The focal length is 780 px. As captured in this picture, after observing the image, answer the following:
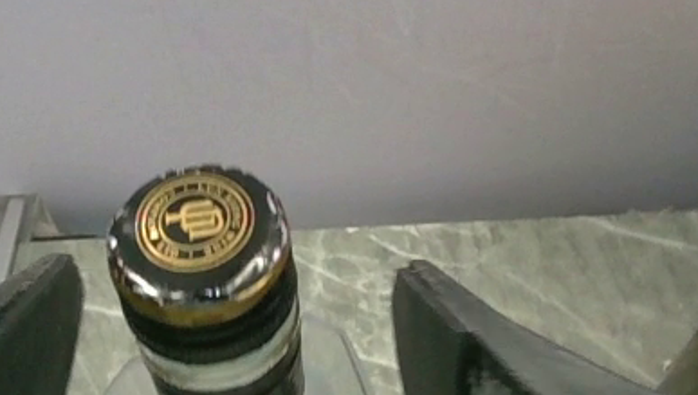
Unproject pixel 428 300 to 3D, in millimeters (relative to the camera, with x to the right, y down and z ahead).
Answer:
(11, 15, 120)

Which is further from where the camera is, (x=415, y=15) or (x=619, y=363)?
(x=619, y=363)

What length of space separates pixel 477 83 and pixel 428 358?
315mm

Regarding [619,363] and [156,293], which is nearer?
[156,293]

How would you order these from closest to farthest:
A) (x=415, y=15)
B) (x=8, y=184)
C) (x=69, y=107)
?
(x=415, y=15) < (x=69, y=107) < (x=8, y=184)

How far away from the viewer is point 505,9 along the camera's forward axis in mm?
383

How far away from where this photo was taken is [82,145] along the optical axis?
43.5cm

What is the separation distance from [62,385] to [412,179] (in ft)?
1.144

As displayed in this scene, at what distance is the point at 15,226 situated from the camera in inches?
17.98

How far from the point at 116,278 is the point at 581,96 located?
361mm

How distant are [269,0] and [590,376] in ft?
1.002

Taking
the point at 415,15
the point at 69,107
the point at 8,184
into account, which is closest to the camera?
the point at 415,15

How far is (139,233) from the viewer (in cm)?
11.6

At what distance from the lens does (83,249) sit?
44.9cm

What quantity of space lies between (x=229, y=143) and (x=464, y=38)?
0.462 ft

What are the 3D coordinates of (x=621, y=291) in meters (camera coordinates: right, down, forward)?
(0.145, 0.050, 0.441)

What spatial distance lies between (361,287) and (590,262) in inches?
5.05

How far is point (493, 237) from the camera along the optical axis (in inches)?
18.25

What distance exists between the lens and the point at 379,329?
42.3 cm

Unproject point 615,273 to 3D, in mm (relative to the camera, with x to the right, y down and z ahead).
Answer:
(145, 41, 449)

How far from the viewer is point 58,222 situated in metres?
0.490

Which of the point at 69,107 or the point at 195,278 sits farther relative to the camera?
the point at 69,107

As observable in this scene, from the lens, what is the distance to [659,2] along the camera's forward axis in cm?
38.9
